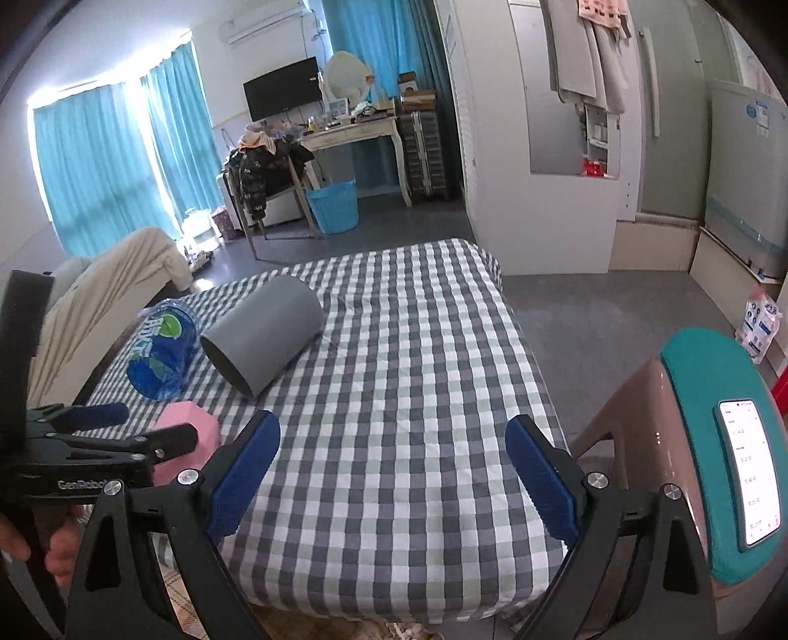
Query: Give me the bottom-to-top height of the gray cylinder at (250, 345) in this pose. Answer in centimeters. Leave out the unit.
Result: 6.7
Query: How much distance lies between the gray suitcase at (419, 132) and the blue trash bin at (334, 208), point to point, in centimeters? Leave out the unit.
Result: 80.4
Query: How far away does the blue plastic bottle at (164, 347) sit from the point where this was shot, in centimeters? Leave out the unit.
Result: 24.2
